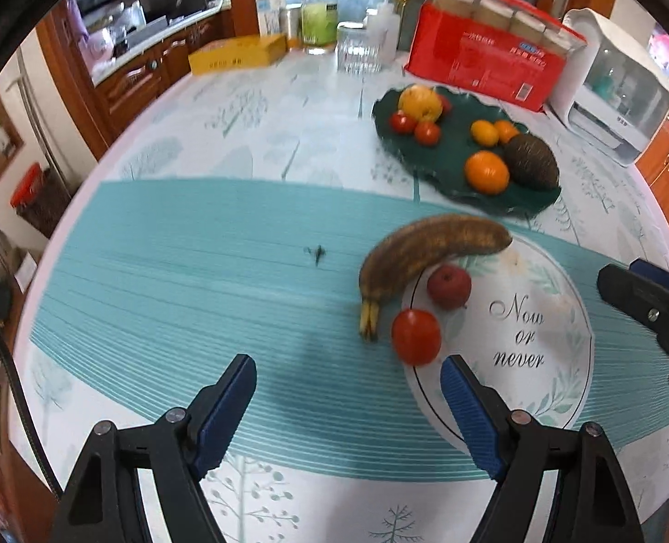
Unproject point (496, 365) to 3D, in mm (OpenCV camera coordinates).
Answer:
(120, 69, 176)

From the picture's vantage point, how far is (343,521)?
0.417ft

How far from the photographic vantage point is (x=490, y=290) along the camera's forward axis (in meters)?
0.20

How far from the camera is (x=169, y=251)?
0.724 feet

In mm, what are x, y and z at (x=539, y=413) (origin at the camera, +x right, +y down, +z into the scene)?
(159, 109, 156)

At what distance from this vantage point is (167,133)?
31.6 cm

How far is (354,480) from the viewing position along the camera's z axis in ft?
0.47

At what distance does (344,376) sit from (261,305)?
78mm

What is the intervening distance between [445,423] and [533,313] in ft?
0.40

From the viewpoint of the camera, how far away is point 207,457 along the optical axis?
62 millimetres

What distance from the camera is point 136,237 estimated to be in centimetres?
22.9

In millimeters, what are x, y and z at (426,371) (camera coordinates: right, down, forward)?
(63, 68, 176)

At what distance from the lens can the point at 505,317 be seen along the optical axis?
0.19 m

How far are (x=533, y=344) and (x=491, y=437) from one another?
0.547 ft

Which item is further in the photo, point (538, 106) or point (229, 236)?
point (538, 106)

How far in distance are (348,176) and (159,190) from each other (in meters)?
0.20

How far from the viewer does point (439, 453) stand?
149mm

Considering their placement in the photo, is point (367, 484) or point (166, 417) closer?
point (166, 417)

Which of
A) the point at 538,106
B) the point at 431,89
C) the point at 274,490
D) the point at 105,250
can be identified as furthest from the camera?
the point at 538,106

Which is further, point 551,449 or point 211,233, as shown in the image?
point 211,233

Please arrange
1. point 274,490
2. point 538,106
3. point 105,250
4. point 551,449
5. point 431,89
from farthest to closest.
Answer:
1. point 538,106
2. point 431,89
3. point 105,250
4. point 274,490
5. point 551,449

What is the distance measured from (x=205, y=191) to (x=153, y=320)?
13.4cm

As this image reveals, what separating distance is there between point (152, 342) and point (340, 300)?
151mm
